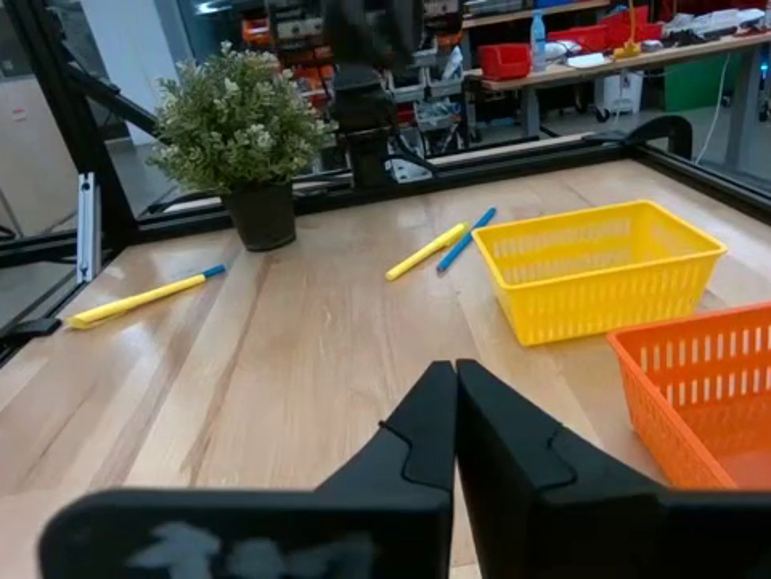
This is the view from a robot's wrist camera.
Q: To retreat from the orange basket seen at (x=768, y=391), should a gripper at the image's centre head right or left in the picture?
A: left
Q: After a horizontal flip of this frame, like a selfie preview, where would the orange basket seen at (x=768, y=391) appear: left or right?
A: left
